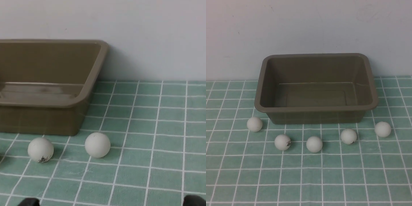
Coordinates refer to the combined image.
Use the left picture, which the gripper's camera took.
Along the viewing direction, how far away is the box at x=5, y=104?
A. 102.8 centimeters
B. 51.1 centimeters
B
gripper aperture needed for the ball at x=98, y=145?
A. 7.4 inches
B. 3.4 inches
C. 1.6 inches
C
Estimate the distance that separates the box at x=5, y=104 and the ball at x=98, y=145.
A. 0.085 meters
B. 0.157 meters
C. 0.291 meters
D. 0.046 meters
B
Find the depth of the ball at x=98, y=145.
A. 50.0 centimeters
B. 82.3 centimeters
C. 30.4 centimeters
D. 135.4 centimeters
A
